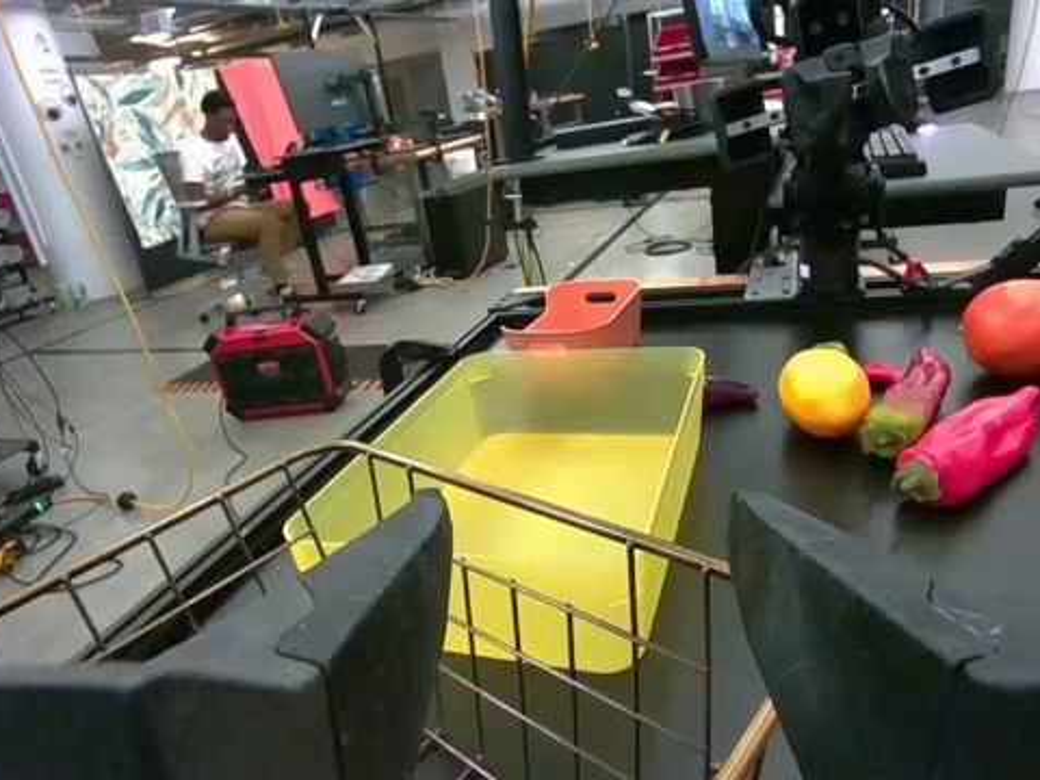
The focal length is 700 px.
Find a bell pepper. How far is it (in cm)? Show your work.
Position in the image: (978, 443)
Edges: (950, 416), (993, 479)
Span in the image = sqrt((993 - 950)**2 + (479 - 416)**2) = 76 px
True span ~ 4.1 cm
Depth = focal length * true span / span in the image = 700 * 4.1 / 76 = 37.8 cm
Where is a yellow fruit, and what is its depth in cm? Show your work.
Position in the image: (822, 382)
Edges: (791, 358), (857, 424)
Span in the image = sqrt((857 - 791)**2 + (424 - 358)**2) = 93 px
True span ~ 6.1 cm
Depth = focal length * true span / span in the image = 700 * 6.1 / 93 = 45.9 cm
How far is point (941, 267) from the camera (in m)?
0.720
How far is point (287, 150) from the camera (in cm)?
420.9
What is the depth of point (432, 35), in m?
5.026
